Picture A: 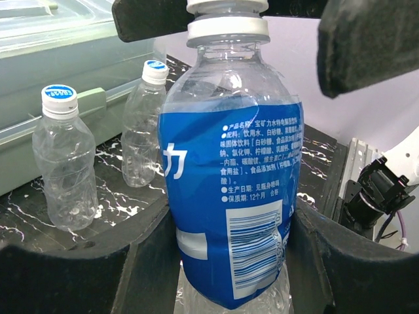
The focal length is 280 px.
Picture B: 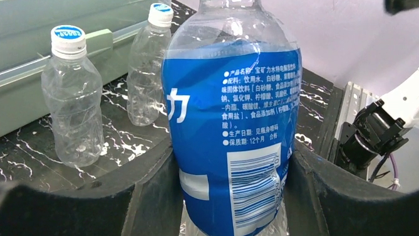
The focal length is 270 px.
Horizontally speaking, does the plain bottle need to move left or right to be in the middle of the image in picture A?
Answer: Right.
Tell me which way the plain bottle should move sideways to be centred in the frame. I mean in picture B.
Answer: Right.
